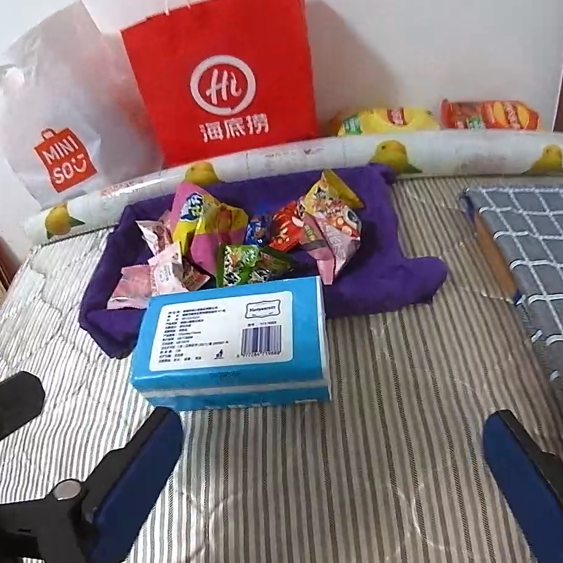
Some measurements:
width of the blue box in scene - 9.7 centimetres
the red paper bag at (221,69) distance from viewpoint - 38.7 centimetres
